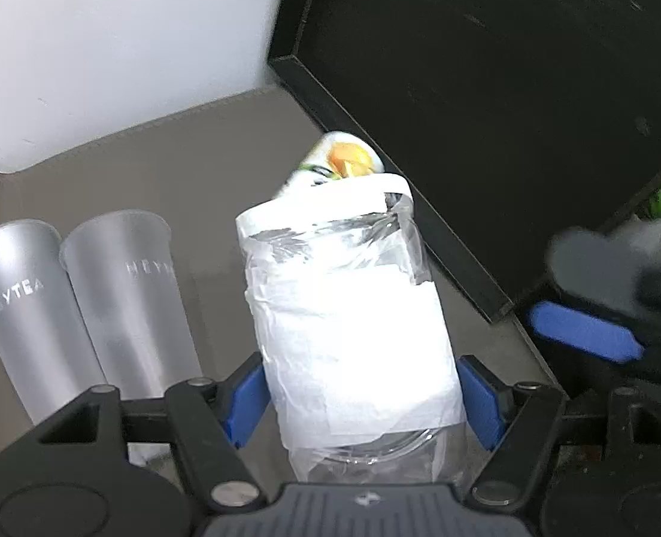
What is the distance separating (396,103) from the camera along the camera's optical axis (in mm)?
363

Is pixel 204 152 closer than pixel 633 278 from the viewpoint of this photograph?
No

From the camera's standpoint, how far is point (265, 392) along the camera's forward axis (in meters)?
0.13

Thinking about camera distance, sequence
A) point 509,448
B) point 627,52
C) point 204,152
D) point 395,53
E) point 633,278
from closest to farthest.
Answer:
1. point 509,448
2. point 633,278
3. point 627,52
4. point 395,53
5. point 204,152

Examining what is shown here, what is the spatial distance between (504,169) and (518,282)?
92mm

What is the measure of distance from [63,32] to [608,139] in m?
0.42

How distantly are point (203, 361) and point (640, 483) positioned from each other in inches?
11.26

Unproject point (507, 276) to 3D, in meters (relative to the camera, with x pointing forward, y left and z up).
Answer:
(0.342, -0.143, -0.007)

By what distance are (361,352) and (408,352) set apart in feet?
0.04

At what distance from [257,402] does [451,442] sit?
58 mm

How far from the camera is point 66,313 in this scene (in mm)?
258

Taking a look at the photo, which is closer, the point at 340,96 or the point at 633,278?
the point at 633,278

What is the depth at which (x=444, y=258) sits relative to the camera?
362 mm

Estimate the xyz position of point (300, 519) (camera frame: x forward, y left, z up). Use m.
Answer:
(0.056, 0.005, -0.035)

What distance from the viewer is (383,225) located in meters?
0.12

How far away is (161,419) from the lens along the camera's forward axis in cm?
9.3

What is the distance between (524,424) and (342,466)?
0.06 meters

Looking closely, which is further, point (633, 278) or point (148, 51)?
point (148, 51)

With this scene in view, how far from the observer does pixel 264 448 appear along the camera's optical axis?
28.0cm

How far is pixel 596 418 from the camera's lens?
8.2 centimetres

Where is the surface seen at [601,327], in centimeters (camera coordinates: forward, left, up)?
(18.6, -13.0, -2.9)

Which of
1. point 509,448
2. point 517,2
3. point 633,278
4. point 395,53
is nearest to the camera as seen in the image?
point 509,448

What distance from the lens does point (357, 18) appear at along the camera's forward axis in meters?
0.35
